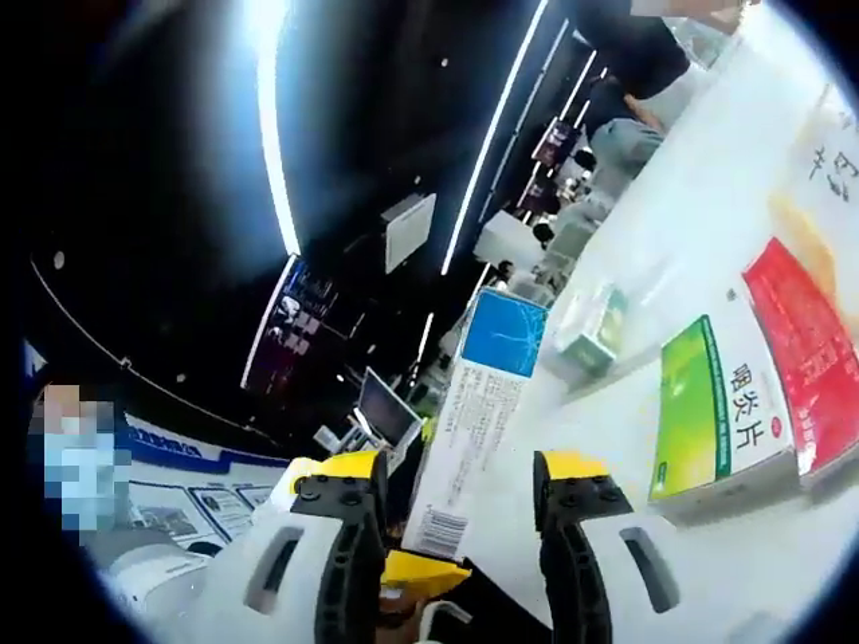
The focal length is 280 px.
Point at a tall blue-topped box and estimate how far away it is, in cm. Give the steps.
Position in the image: (477, 430)
Edges: (440, 415), (502, 434)
Apparent size = sqrt((502 - 440)**2 + (434 - 415)**2) = 65 px
Actual size ~ 2.6 cm
Distance = focal length * actual size / apparent size = 280 * 2.6 / 65 = 11.2 cm
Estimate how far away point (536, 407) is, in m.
0.47
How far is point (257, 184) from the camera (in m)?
1.50
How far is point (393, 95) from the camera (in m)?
2.03
